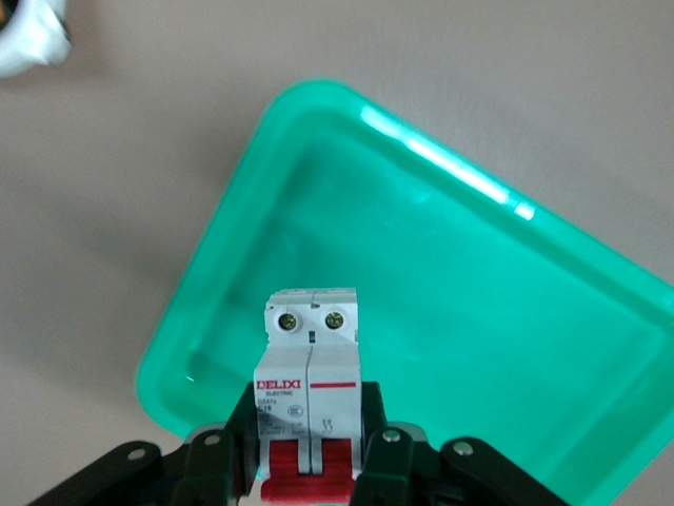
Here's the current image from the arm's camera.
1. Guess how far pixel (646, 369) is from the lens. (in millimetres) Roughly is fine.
282
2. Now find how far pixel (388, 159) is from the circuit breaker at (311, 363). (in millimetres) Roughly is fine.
159
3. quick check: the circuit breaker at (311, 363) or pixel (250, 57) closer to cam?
circuit breaker at (311, 363)
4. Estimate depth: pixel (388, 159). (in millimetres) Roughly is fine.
261
